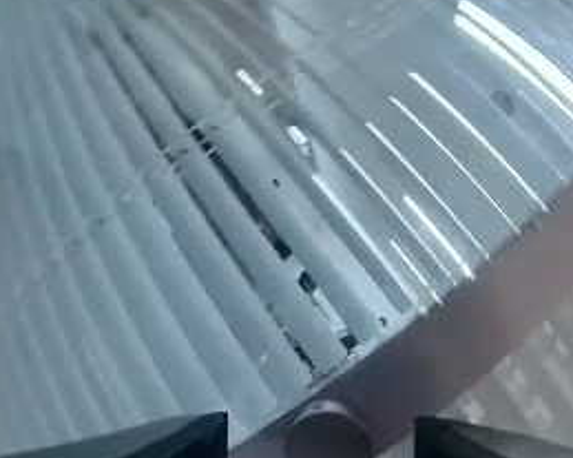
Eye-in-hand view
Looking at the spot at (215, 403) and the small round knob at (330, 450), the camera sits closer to the small round knob at (330, 450).
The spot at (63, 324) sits 0.177 metres from the camera.
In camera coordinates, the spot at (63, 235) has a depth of 0.195 metres.
